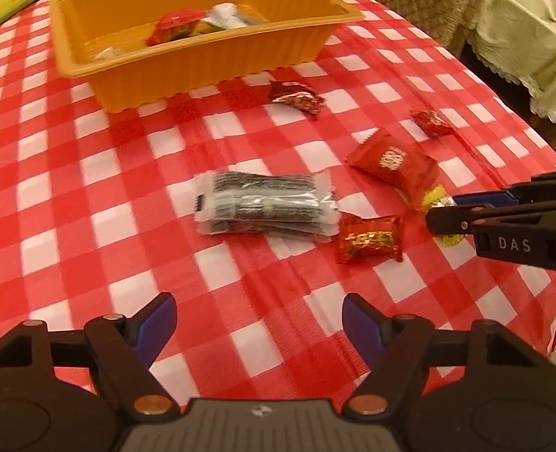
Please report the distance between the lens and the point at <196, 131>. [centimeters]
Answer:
27.6
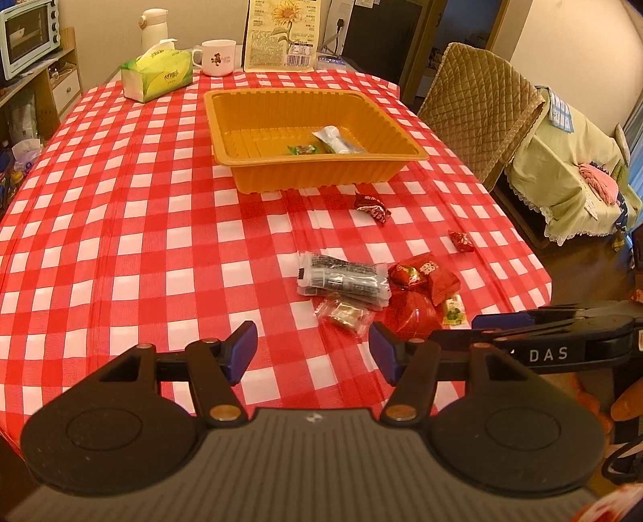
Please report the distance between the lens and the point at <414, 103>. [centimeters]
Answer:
281.7
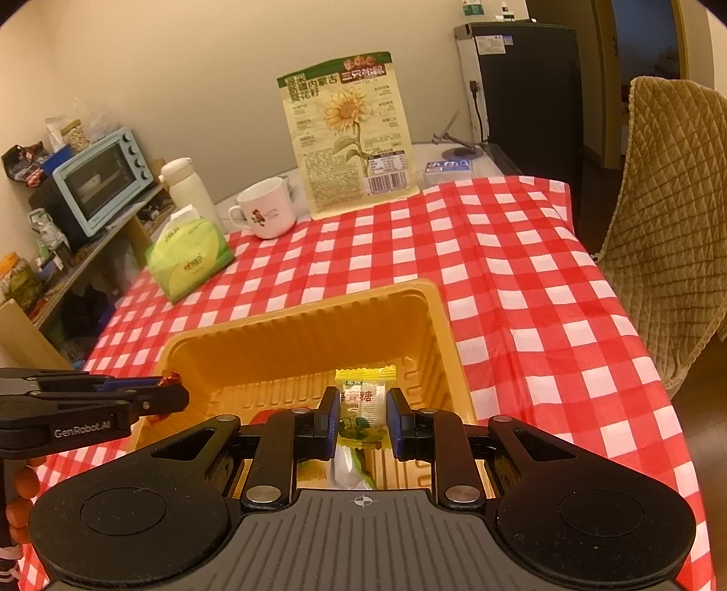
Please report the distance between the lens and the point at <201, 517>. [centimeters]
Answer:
4.7
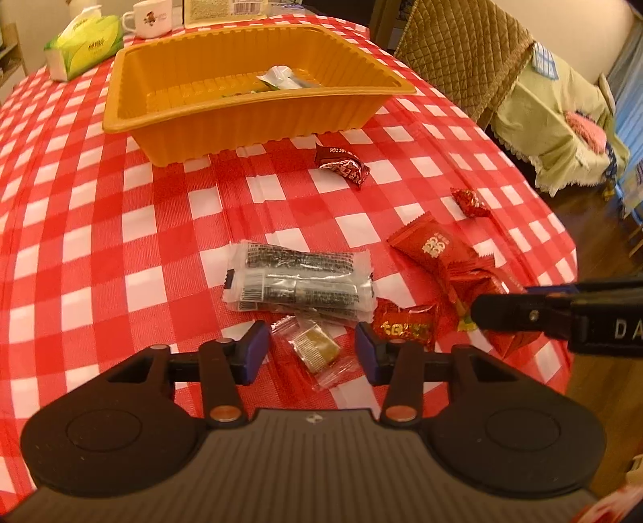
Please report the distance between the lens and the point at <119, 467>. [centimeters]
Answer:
3.6
